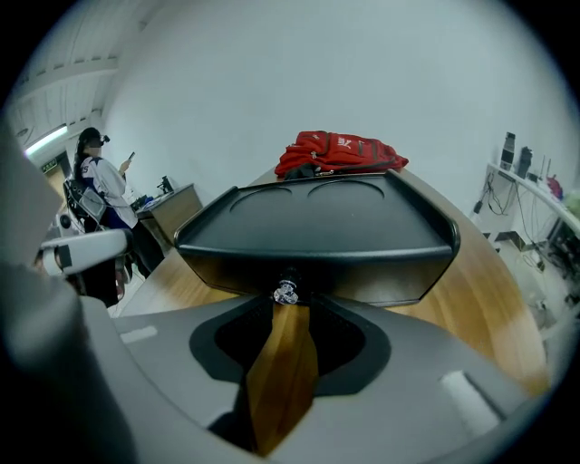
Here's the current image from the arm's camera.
Judging by depth only, is the small shiny knob at 287,293 nearer to the viewer than the surface at 265,136? Return a boolean.
true
Which of the surface at 264,123 and the surface at 283,274 is at the front, depth-wise?
the surface at 283,274
Tell me if the surface at 297,104 is beyond 1100 mm from the camera. Return a boolean.
false
